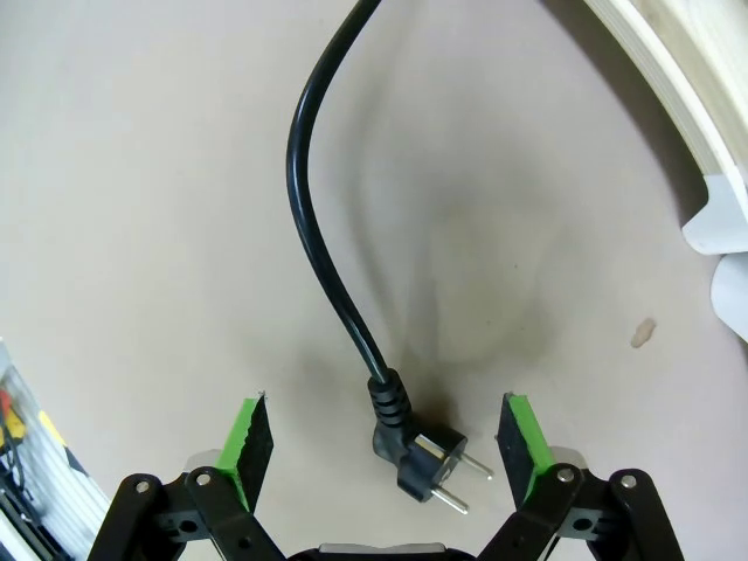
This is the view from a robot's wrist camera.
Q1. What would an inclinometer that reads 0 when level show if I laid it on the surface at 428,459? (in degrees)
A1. 17 degrees

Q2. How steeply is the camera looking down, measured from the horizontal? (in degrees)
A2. 76 degrees

